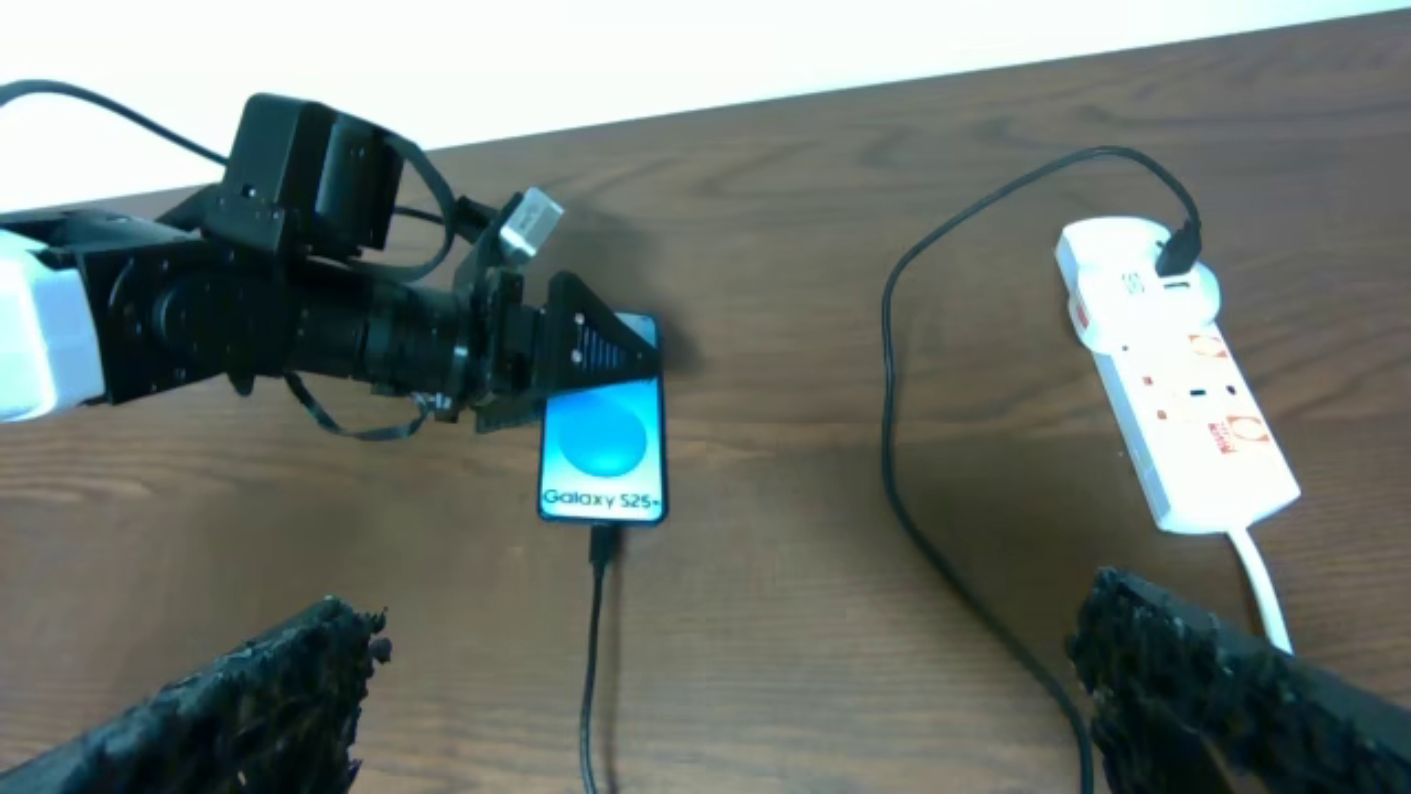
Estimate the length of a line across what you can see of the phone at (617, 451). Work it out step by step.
True size ≈ 7.6 cm
Opposite edges: (541, 451), (664, 451)
Size in pixels = 664 − 541 = 123 px
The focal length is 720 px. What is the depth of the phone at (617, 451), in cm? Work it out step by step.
Depth = focal length × true size ÷ size in pixels = 720 × 7.6 ÷ 123 = 44.5 cm
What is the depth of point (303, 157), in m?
0.323
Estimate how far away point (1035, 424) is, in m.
0.422
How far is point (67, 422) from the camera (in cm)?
58.3
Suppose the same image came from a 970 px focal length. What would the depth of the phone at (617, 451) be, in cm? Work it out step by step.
Depth = focal length × true size ÷ size in pixels = 970 × 7.6 ÷ 123 = 59.9 cm
